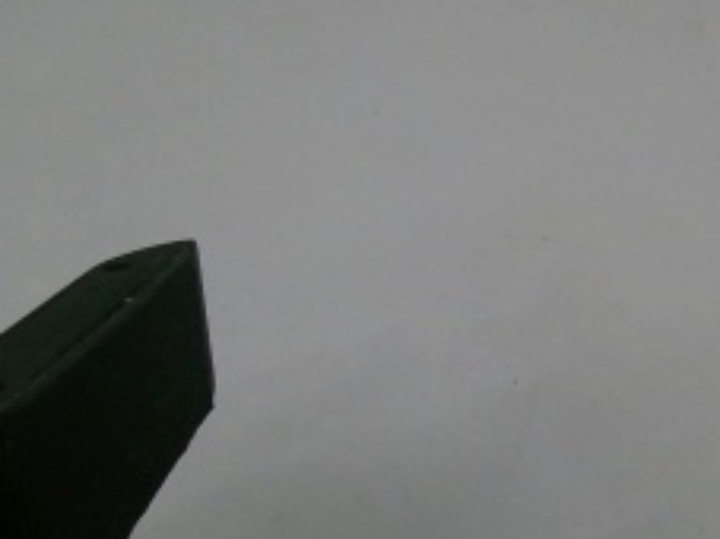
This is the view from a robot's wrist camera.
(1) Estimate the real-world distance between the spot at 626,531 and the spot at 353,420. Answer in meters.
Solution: About 0.068 meters
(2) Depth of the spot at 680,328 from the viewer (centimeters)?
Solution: About 18.2 centimeters
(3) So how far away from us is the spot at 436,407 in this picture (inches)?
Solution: About 6.6 inches
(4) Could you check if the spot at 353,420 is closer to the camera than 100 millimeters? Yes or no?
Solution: No
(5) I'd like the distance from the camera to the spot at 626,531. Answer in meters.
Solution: About 0.147 meters
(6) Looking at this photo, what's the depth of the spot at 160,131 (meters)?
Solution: About 0.238 meters
